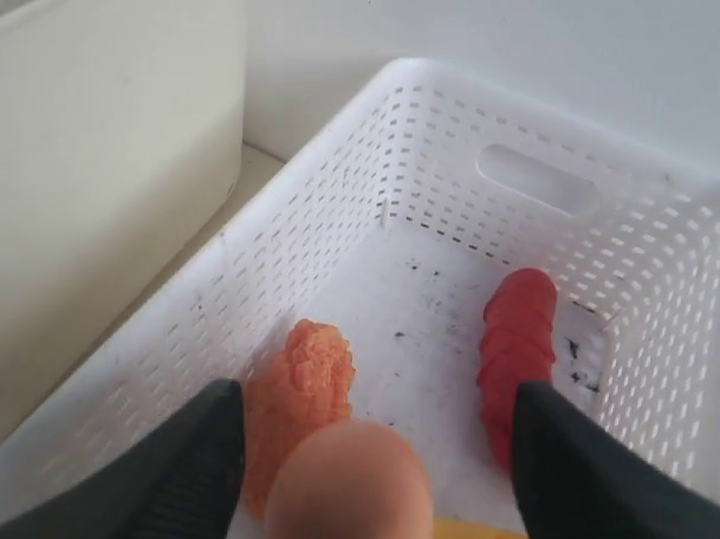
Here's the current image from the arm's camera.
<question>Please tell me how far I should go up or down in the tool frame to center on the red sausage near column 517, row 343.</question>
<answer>Down 3.8 cm.</answer>
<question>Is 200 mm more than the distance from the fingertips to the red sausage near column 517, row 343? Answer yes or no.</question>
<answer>Yes.</answer>
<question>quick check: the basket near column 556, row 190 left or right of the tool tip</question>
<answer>Right.</answer>
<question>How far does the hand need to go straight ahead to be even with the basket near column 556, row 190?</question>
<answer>Around 13.9 cm.</answer>
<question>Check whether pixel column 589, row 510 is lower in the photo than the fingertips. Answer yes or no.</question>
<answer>Yes.</answer>
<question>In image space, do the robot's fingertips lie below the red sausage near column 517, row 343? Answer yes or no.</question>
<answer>Yes.</answer>
